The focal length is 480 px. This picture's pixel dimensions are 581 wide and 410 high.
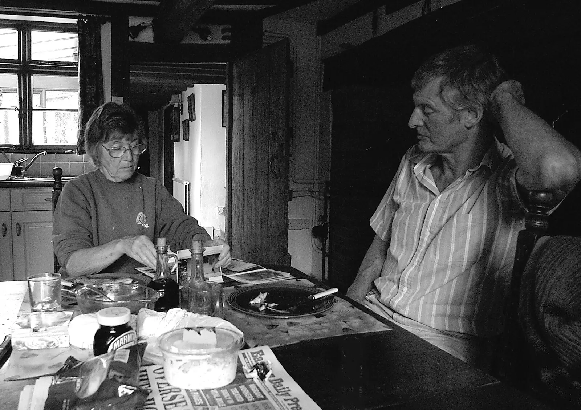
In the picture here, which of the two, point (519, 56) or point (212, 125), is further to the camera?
point (212, 125)

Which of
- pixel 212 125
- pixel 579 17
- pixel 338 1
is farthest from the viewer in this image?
pixel 212 125

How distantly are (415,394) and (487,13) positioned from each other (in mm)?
2255

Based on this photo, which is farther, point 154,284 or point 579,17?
point 579,17

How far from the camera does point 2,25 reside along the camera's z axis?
14.4 feet

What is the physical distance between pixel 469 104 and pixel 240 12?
3.15 meters

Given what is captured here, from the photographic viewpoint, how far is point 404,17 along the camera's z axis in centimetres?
337

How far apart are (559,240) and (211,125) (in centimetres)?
643

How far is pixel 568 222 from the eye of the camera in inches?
81.1

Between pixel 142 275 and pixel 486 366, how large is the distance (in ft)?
3.59

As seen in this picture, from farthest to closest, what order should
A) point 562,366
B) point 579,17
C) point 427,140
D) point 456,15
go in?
point 456,15 > point 579,17 > point 427,140 > point 562,366

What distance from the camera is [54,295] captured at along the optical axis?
45.6 inches

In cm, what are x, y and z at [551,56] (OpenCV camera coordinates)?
(118, -68, 216)

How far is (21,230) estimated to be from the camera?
3.92 m

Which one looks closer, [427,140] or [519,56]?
[427,140]

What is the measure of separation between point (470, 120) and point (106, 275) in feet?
4.11

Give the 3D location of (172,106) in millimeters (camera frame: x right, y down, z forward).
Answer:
(-2406, -2002, 9719)

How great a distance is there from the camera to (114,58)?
4012 mm

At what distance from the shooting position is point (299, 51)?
4473 millimetres

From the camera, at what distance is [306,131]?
181 inches

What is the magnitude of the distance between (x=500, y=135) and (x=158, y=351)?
4.15 ft

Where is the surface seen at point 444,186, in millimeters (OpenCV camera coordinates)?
(542, -66, 1675)

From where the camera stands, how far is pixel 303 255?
4719 mm
